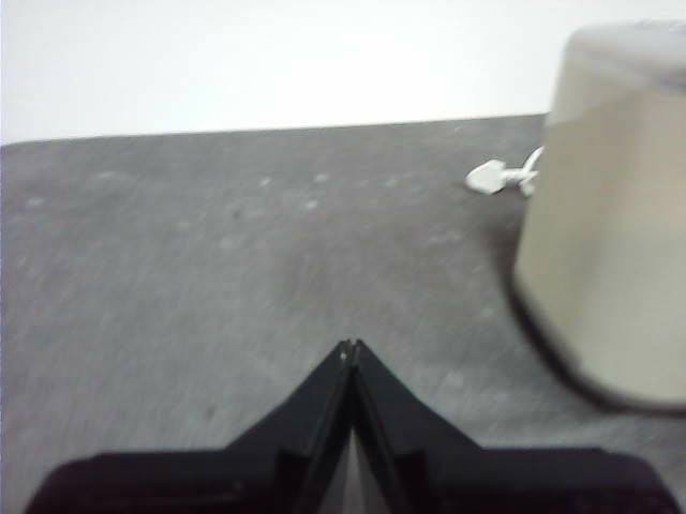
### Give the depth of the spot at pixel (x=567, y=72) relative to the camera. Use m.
0.269 m

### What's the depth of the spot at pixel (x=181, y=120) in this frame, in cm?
69.8 cm

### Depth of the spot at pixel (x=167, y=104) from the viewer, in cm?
68.4 cm

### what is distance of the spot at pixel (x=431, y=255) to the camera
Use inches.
16.6 in

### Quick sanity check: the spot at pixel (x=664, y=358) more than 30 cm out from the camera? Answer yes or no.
No

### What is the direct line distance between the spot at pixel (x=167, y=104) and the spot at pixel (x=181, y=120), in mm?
27 mm

